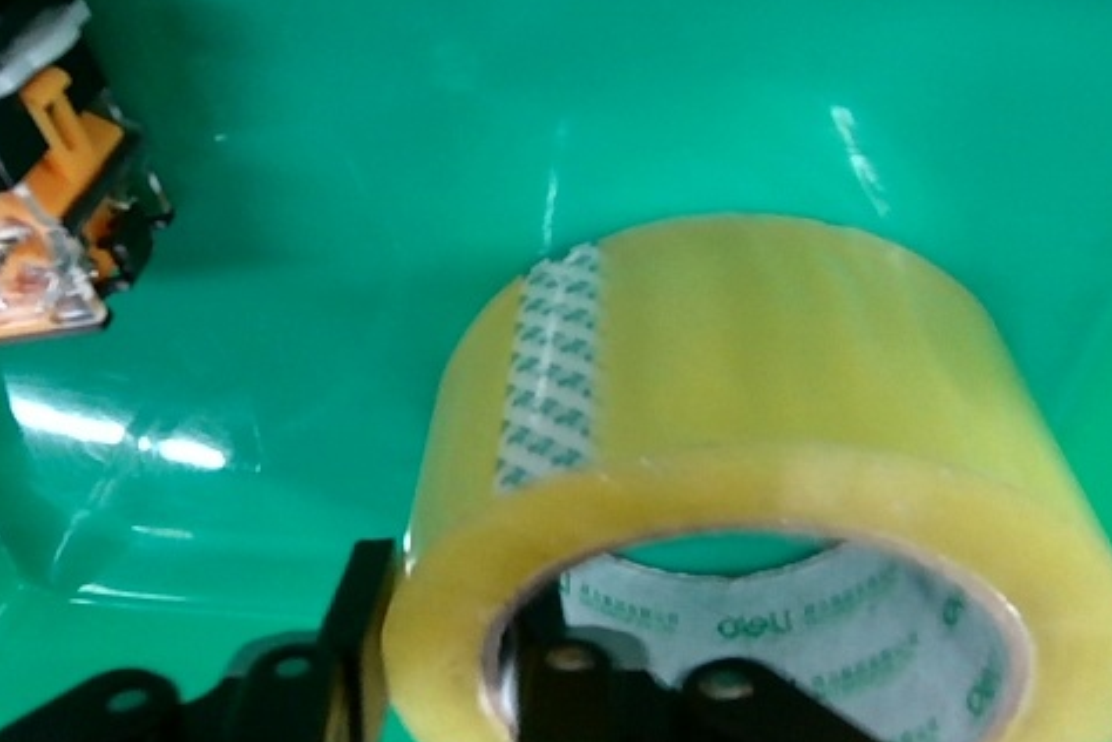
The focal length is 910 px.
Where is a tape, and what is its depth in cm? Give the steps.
Position in the image: (735, 379)
Opposite edges: (416, 499), (1089, 512)
Size in the image = sqrt((1089 - 416)^2 + (512 - 499)^2) = 673 px
True size: about 9.0 cm
Depth = focal length * true size / size in the image = 910 * 9.0 / 673 = 12.2 cm
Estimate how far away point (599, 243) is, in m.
0.14
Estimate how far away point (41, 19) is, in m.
0.11
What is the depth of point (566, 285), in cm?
14.1
